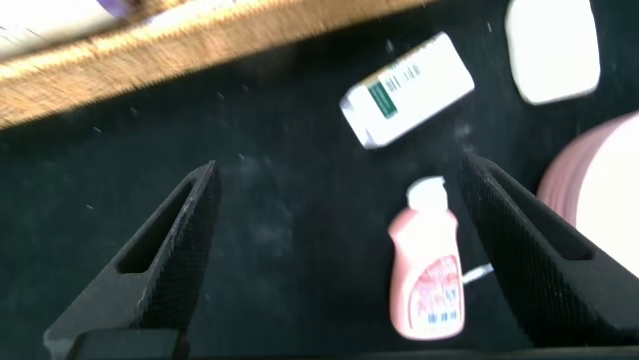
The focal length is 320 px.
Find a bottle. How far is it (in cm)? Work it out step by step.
Location: (426, 286)
Opposite edges: (424, 178), (428, 339)
Size in the image = √((428 − 424)² + (339 − 178)²) = 161 px
Real size ≈ 11.6 cm
Depth = focal length × real size / size in the image = 320 × 11.6 / 161 = 23.1 cm
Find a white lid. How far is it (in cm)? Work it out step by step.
Location: (426, 195)
Opposite edges: (407, 196), (446, 193)
Size in the image = √((446 − 407)² + (196 − 193)²) = 39 px
Real size ≈ 2.8 cm
Depth = focal length × real size / size in the image = 320 × 2.8 / 39 = 23.0 cm
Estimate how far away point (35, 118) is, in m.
0.22
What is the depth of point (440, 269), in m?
0.23
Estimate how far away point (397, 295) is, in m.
0.23
